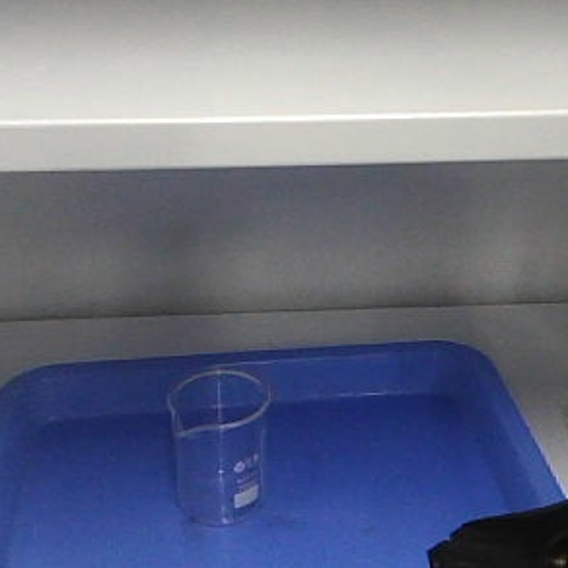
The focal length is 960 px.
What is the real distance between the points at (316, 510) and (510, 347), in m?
0.237
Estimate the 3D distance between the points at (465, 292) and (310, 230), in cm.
14.2
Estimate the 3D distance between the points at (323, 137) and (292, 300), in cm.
45.1
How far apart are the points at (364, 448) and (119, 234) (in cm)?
27.1
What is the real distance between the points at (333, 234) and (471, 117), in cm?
42.5
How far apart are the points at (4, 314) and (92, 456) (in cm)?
21.6
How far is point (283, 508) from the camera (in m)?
0.566
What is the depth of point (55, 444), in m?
0.620
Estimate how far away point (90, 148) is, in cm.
34.4
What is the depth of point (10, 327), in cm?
75.6
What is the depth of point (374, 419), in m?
0.647
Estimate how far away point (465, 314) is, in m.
0.777
